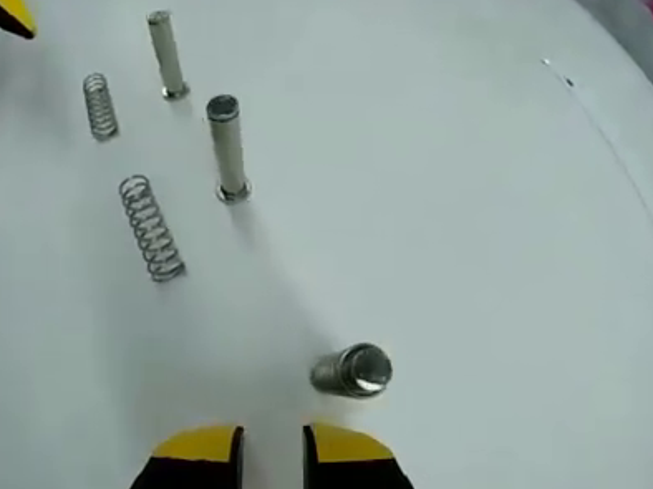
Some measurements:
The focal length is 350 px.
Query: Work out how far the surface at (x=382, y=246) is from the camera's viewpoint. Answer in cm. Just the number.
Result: 16.7
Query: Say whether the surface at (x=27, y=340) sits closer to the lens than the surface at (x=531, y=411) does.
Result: Yes.
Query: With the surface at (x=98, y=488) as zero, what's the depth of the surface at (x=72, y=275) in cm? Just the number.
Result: 3.5
